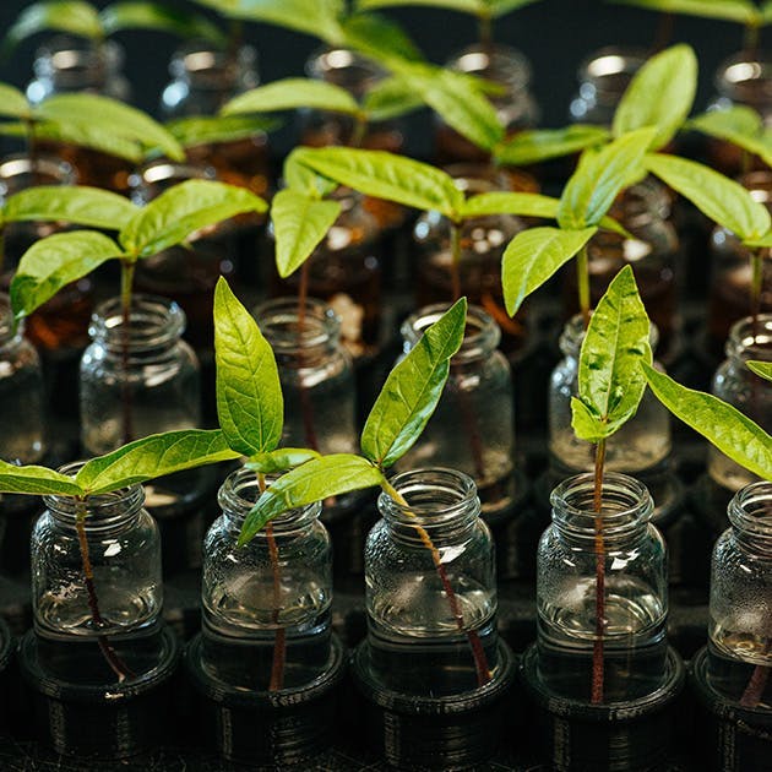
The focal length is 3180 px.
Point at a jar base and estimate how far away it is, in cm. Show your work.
Location: (267, 715)
Edges: (199, 712), (335, 716)
Span in pixels = √((335 − 199)² + (716 − 712)²) = 136 px
Real span ≈ 2.5 cm
Depth = focal length × real span / span in pixels = 3180 × 2.5 / 136 = 58.5 cm
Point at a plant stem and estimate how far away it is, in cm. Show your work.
Location: (598, 577)
Edges: (598, 702), (601, 440)
Span in pixels = √((601 − 598)² + (702 − 440)²) = 262 px
Real span ≈ 4.8 cm
Depth = focal length × real span / span in pixels = 3180 × 4.8 / 262 = 58.3 cm
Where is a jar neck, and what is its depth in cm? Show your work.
Location: (246, 499)
Edges: (219, 490), (311, 526)
Span in pixels = √((311 − 219)² + (526 − 490)²) = 99 px
Real span ≈ 1.8 cm
Depth = focal length × real span / span in pixels = 3180 × 1.8 / 99 = 57.8 cm
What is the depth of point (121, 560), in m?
0.592
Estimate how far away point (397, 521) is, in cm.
57.9
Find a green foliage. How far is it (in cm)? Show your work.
Location: (612, 362)
Edges: (596, 441), (630, 267)
Span in pixels = √((630 − 596)² + (441 − 267)²) = 177 px
Real span ≈ 3.2 cm
Depth = focal length × real span / span in pixels = 3180 × 3.2 / 177 = 57.5 cm
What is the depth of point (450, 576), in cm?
58.7
